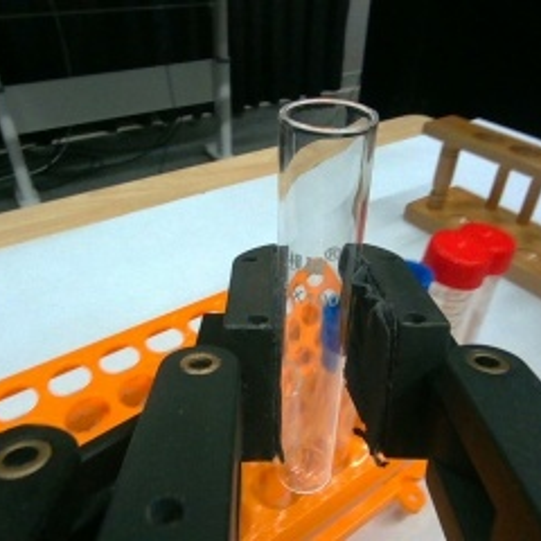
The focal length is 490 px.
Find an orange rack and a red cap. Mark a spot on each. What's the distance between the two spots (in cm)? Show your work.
Orange rack: at (77, 393), depth ~ 20.4 cm
Red cap: at (456, 255), depth ~ 15.6 cm
Offset across the image ~ 15.0 cm
Depth offset = 20.4 - 15.6 = 4.8 cm
Distance = sqrt(offset across the image**2 + depth offset**2) = sqrt(15.0**2 + 4.8**2) = 15.7 cm
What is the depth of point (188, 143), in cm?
211.9
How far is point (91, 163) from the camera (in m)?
1.942
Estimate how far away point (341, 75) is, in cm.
261.5
